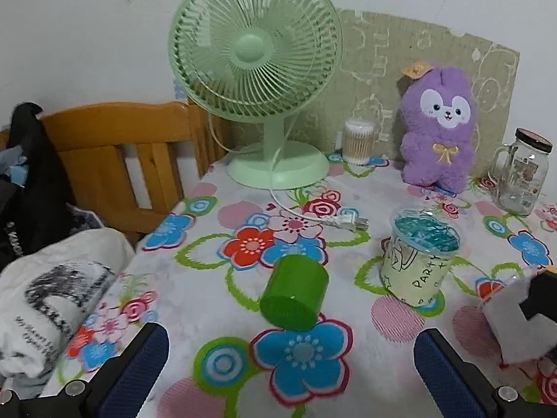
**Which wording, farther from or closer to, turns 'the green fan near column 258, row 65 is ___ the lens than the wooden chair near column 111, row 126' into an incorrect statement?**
farther from

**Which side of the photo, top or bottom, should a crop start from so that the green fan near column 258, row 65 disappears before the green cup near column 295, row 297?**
top

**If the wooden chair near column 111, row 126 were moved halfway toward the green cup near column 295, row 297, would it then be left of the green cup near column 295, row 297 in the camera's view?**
yes

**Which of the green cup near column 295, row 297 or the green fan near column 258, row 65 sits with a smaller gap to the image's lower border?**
the green cup

